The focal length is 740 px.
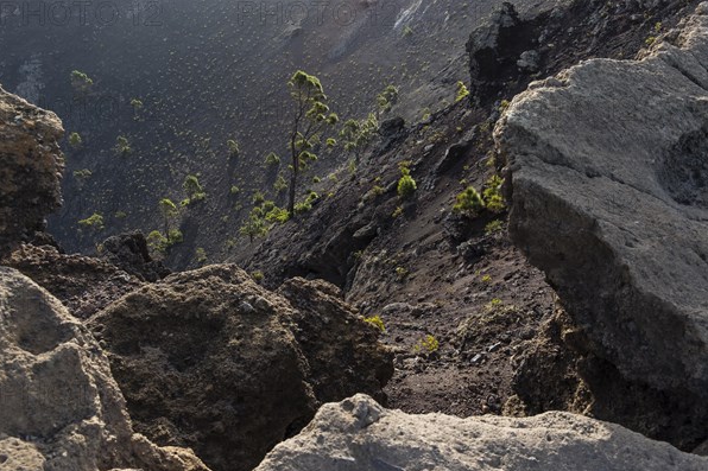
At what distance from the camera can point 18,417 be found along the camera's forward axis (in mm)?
5866

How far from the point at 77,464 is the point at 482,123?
1215 inches

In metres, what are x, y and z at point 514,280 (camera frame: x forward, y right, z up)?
(19.78, 4.32, -1.21)

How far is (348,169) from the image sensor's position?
63.8 m

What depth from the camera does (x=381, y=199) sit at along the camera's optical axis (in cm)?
3585

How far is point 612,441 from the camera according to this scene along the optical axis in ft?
20.2

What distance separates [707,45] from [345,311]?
6.69 metres

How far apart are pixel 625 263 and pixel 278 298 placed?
5.44m

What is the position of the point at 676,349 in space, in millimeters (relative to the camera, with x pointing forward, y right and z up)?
(7038, 3079, -1089)

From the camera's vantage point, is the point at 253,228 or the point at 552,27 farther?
the point at 253,228

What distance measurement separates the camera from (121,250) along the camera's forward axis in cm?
2092

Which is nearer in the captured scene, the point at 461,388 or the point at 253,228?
the point at 461,388

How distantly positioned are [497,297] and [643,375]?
39.0 ft

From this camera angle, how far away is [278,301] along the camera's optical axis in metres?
10.9

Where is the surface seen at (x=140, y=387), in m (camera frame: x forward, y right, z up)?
(9.18, -2.66, -1.89)

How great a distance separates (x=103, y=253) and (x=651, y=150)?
16386mm

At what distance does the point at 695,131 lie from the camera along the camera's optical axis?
9.13 metres

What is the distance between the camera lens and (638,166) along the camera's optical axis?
28.2 ft

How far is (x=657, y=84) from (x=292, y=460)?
6.99m

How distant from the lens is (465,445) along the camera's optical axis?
237 inches

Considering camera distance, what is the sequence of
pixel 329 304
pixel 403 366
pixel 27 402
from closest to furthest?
pixel 27 402
pixel 329 304
pixel 403 366

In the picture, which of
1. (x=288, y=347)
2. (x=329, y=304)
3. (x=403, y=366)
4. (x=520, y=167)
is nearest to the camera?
(x=520, y=167)

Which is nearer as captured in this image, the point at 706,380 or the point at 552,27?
the point at 706,380
